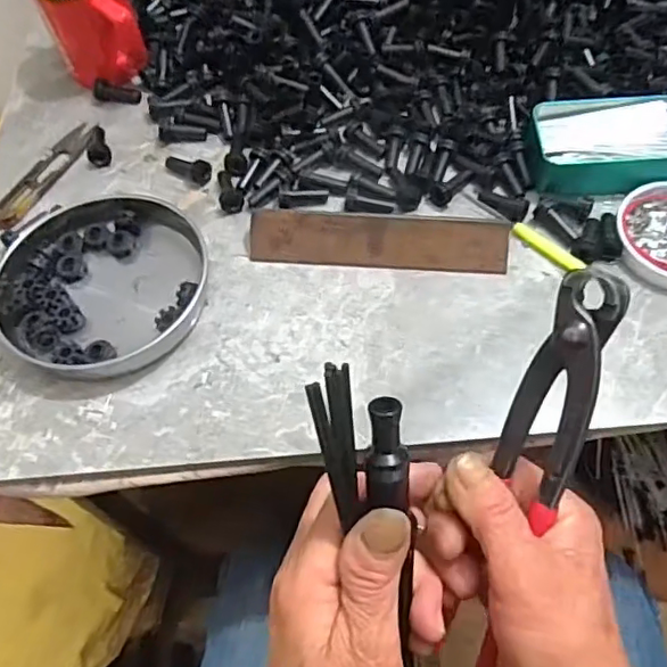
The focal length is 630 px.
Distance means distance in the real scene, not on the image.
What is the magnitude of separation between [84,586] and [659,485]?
918mm

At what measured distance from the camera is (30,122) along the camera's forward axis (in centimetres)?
56.3

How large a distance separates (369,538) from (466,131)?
1.215 ft

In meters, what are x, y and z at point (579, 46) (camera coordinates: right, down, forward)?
(0.207, -0.241, 0.518)

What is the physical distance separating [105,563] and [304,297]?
0.55 m

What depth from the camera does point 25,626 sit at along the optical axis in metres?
0.80

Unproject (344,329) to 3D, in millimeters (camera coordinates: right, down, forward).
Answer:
(8, -3, 432)

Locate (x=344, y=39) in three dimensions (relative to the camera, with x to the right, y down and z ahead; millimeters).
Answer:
(10, -256, 548)

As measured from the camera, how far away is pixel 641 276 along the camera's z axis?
43.3 centimetres

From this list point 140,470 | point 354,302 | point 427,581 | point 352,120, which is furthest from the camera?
point 352,120

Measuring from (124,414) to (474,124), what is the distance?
345mm

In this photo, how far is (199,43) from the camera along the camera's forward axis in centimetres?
57.4

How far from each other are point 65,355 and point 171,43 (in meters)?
0.33

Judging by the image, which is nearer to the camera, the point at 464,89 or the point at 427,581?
the point at 427,581

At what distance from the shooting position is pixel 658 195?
0.46 meters

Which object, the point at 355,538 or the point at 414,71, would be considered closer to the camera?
the point at 355,538

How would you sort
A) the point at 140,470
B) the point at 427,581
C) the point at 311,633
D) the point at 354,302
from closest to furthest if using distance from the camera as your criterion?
the point at 311,633 < the point at 427,581 < the point at 140,470 < the point at 354,302

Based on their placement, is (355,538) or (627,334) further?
(627,334)

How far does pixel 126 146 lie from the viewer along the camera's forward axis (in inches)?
21.14

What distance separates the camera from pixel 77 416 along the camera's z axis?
41.4cm

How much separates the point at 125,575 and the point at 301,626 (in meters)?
0.66

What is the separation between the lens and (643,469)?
1.10 m

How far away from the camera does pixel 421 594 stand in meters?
0.28
